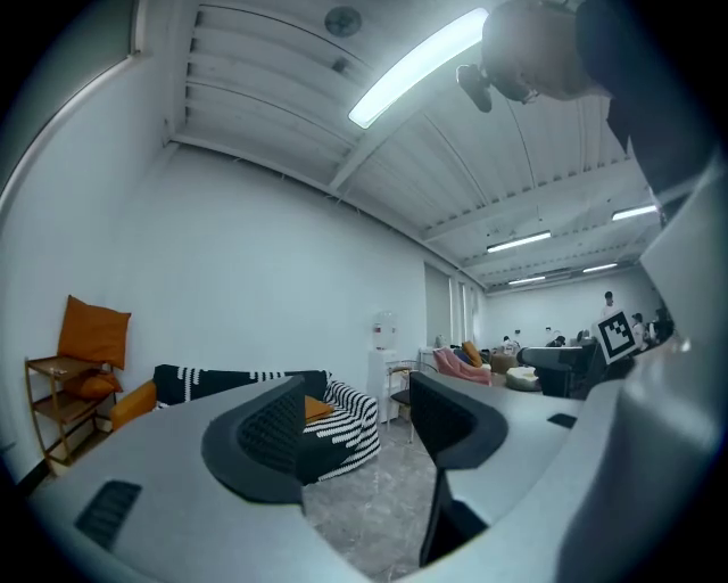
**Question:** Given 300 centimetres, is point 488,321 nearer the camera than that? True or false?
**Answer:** False

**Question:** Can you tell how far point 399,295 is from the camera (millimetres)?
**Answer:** 2547 millimetres

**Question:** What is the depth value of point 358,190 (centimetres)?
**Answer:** 209.5 centimetres

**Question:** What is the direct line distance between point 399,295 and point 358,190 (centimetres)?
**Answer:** 159.8 centimetres

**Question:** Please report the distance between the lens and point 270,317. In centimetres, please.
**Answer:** 142.5 centimetres

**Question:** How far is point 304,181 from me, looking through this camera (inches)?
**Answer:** 67.7 inches

